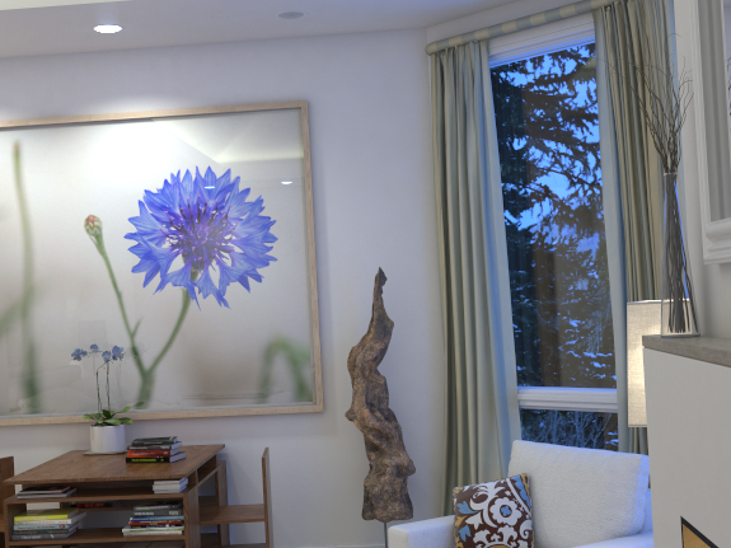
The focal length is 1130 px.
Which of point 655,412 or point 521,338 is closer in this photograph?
point 655,412

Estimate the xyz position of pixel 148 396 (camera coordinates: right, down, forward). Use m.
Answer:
(-1.03, 0.58, 5.31)

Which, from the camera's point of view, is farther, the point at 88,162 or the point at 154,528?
the point at 88,162

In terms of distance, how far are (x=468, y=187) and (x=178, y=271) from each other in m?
1.42

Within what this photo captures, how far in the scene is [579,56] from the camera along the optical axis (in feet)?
15.7

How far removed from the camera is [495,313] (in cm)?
495

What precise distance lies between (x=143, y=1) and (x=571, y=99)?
1830 mm

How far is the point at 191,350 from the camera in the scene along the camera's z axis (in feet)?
17.4

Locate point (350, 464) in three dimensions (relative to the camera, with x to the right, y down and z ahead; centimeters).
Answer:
(-7, 89, 527)

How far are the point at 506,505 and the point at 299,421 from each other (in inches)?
63.9

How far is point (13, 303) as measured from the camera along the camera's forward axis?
5.35 meters

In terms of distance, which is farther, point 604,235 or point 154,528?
point 604,235

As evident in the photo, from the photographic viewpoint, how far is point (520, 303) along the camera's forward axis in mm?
5026

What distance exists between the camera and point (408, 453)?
525cm

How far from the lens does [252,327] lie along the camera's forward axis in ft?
17.4

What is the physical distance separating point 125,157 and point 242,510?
1.76 m

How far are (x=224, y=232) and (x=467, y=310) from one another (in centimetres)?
121

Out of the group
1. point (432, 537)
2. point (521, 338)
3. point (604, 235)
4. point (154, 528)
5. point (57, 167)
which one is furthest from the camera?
point (57, 167)

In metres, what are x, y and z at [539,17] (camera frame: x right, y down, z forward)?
(0.72, -1.07, 4.72)

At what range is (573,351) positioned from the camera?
483 cm

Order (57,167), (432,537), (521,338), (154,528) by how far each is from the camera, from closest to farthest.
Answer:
(432,537) < (154,528) < (521,338) < (57,167)

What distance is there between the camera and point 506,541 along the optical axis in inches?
151

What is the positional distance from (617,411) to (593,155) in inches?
41.7
